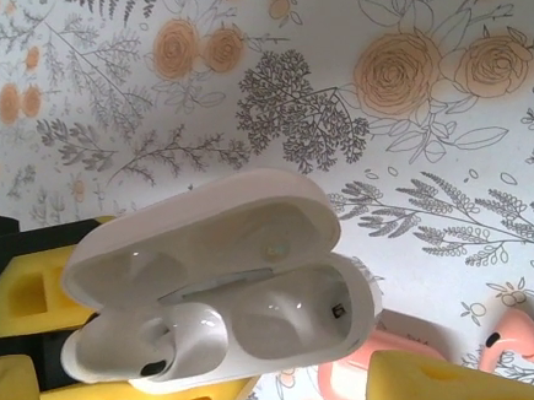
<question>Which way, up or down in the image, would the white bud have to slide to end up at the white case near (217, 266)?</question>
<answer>up</answer>
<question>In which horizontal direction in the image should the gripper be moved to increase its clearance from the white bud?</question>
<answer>right</answer>
